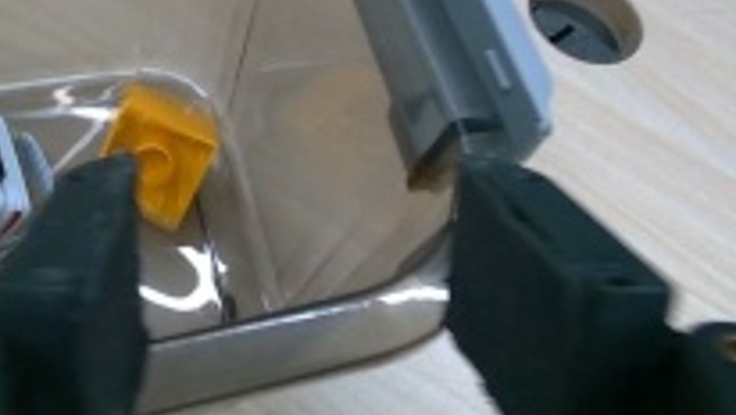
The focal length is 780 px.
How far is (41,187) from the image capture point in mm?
216

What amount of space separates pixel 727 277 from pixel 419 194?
0.188 m

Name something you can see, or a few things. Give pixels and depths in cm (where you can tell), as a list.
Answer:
- grey latch (448,5)
- orange brick (166,152): 23.2 cm

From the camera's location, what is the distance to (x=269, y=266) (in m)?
0.259

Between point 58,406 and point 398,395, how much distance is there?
7.52 inches

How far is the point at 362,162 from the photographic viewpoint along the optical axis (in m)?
0.184

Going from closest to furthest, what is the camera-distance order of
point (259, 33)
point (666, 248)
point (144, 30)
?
point (259, 33) → point (144, 30) → point (666, 248)

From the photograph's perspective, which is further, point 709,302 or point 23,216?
point 709,302

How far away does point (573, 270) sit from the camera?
76mm

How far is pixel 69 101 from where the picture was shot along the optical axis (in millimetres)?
264

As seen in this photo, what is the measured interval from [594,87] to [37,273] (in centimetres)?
29.2

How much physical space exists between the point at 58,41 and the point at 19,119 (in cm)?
3.8

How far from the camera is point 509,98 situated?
166mm

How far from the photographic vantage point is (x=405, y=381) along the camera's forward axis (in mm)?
255

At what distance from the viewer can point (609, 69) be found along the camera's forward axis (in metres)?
0.336

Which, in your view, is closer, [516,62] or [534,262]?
[534,262]

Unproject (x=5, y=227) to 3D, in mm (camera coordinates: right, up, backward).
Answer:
(-99, -6, -201)

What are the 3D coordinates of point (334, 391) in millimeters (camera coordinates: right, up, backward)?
(-11, -57, -247)
